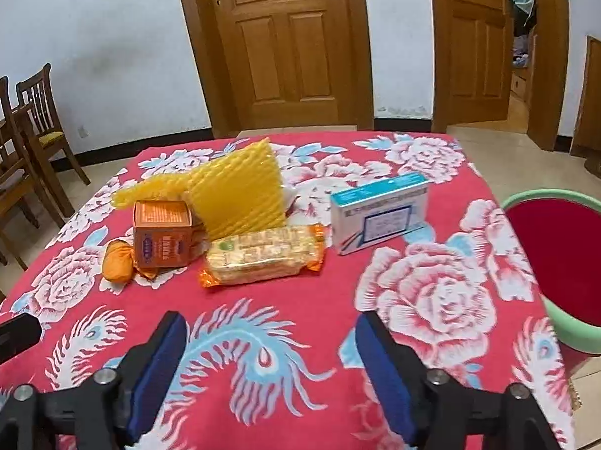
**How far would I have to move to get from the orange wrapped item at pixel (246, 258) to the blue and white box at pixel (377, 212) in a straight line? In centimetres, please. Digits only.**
10.9

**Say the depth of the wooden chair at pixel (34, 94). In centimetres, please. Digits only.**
141.0

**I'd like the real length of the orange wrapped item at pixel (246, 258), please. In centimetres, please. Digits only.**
9.7

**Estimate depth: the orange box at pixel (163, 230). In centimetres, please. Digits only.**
23.7

